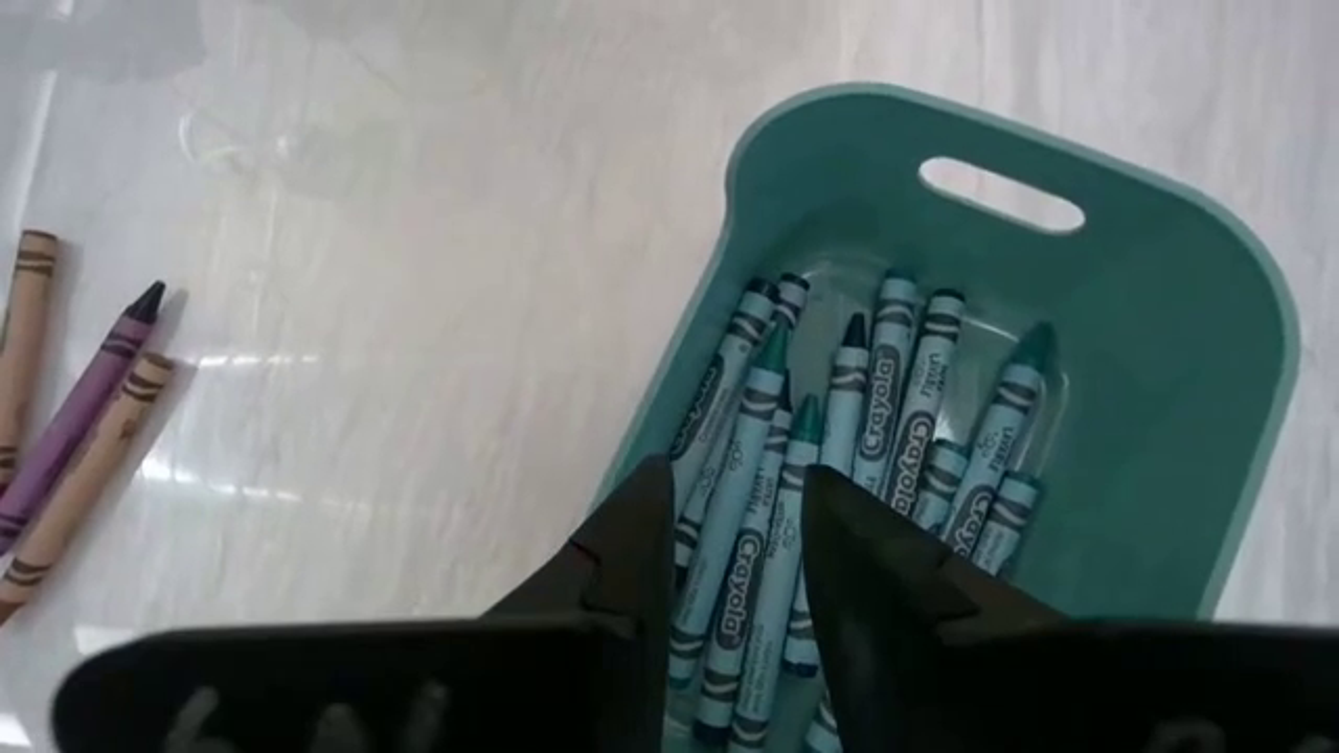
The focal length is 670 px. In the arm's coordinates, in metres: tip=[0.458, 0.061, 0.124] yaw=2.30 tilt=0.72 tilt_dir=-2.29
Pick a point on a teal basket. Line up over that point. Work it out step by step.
Teal basket: at (1155, 285)
Spot straight below the gripper: (748, 541)
Gap right in the picture ≈ 0.085 m
Gap up in the picture ≈ 0.044 m
Picture right, in the arm's axes = (cos(yaw), sin(yaw)) = (cos(2.30), sin(2.30)) = (-0.666, 0.746)
Picture up, in the arm's axes = (-sin(yaw), cos(yaw)) = (-0.746, -0.666)
Move = gap right × picture right + gap up × picture up = 0.085 × (-0.666, 0.746) + 0.044 × (-0.746, -0.666) = (-0.089, 0.034) m
Target = tip + move = (0.458, 0.061) + (-0.089, 0.034) = (0.369, 0.095) m
Distance to move = √((-0.089)² + 0.034²) = 0.095 m
Lined up before moving (within 0.02 m)? 0.095 ≥ 0.02, so no
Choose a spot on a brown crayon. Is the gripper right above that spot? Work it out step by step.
Brown crayon: at (105, 448)
Spot straight below the gripper: (748, 541)
Gap right in the picture ≈ -0.189 m
Gap up in the picture ≈ 0.030 m
Picture right, in the arm's axes = (cos(yaw), sin(yaw)) = (cos(2.30), sin(2.30)) = (-0.666, 0.746)
Picture up, in the arm's axes = (-sin(yaw), cos(yaw)) = (-0.746, -0.666)
Move = gap right × picture right + gap up × picture up = -0.189 × (-0.666, 0.746) + 0.030 × (-0.746, -0.666) = (0.103, -0.161) m
Target = tip + move = (0.458, 0.061) + (0.103, -0.161) = (0.561, -0.100) m
Distance to move = √(0.103² + (-0.161)²) = 0.191 m
Lined up (within 0.02 m)? 0.191 ≥ 0.02, so no
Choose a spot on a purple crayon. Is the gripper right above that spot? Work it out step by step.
Purple crayon: at (114, 358)
Spot straight below the gripper: (748, 541)
Gap right in the picture ≈ -0.191 m
Gap up in the picture ≈ 0.057 m
Picture right, in the arm's axes = (cos(yaw), sin(yaw)) = (cos(2.30), sin(2.30)) = (-0.666, 0.746)
Picture up, in the arm's axes = (-sin(yaw), cos(yaw)) = (-0.746, -0.666)
Move = gap right × picture right + gap up × picture up = -0.191 × (-0.666, 0.746) + 0.057 × (-0.746, -0.666) = (0.085, -0.180) m
Target = tip + move = (0.458, 0.061) + (0.085, -0.180) = (0.543, -0.119) m
Distance to move = √(0.085² + (-0.180)²) = 0.199 m
Lined up (within 0.02 m)? 0.199 ≥ 0.02, so no
